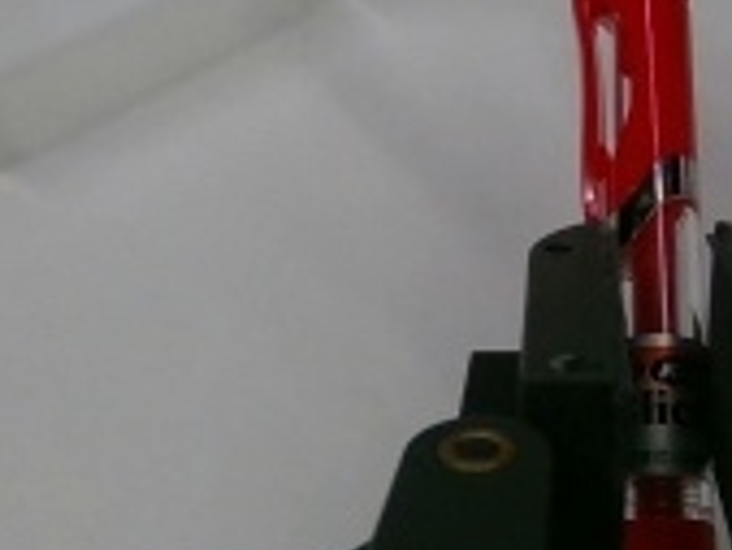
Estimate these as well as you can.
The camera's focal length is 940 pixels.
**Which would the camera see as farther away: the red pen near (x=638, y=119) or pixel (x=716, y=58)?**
pixel (x=716, y=58)

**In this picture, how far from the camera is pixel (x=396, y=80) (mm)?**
183 millimetres

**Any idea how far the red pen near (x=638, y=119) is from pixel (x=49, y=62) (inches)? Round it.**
6 inches

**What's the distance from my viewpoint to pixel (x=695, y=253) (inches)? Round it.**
4 inches

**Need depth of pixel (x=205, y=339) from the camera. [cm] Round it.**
17 centimetres

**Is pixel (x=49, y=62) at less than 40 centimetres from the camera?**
yes

